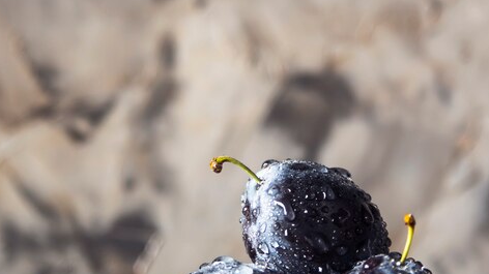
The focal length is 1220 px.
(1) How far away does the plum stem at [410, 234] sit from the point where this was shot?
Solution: Approximately 322mm.
